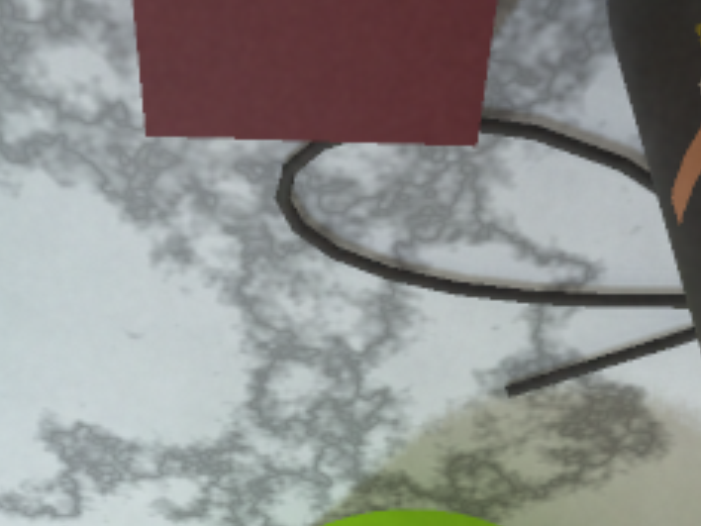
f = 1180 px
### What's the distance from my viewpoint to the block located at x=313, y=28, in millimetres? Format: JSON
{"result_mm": 199}

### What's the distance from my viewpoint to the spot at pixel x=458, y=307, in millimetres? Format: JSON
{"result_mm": 275}

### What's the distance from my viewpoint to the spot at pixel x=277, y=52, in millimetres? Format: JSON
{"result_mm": 203}

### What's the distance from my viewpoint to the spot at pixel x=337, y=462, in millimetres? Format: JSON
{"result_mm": 313}

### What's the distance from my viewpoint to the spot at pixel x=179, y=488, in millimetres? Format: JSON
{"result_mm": 322}

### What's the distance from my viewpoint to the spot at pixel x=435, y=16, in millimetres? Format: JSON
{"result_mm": 198}

